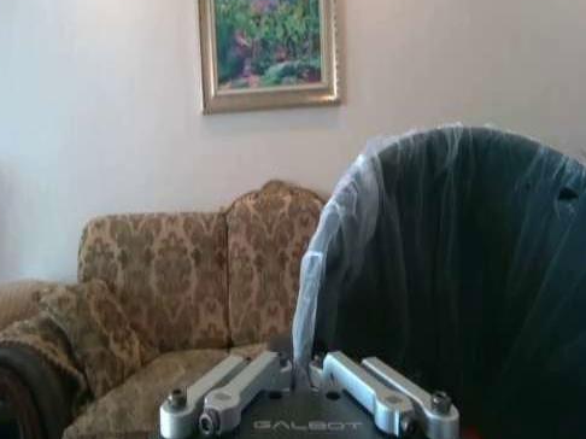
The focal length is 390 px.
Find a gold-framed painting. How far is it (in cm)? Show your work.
Location: (265, 6)
Edges: (200, 35), (335, 29)
Size in pixels = √((335 − 200)² + (35 − 29)²) = 135 px
Physical size ≈ 76.0 cm
Distance from the camera = focal length × physical size ÷ size in pixels = 390 × 76.0 ÷ 135 = 219.6 cm
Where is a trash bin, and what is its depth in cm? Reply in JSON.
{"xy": [472, 259], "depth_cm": 23.9}
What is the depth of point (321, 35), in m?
2.219
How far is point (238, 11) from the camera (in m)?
2.193
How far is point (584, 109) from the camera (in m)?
2.296
